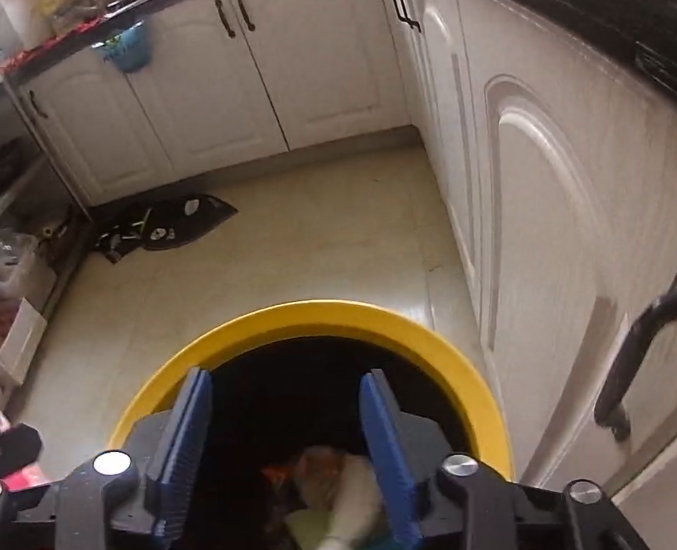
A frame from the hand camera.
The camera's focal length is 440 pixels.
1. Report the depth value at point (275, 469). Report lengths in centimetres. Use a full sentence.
Point (275, 469) sits 40.3 centimetres from the camera.
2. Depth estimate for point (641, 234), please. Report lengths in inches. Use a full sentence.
From where the picture was taken, point (641, 234) is about 6.0 inches away.
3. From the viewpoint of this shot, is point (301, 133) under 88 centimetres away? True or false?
False.
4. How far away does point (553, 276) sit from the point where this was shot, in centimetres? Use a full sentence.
Measured from the camera, point (553, 276) is 29.3 centimetres away.
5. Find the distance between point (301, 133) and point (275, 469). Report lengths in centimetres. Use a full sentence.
The segment joining point (301, 133) and point (275, 469) has a length of 114.5 centimetres.
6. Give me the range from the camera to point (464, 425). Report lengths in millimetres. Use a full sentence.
Point (464, 425) sits 246 millimetres from the camera.
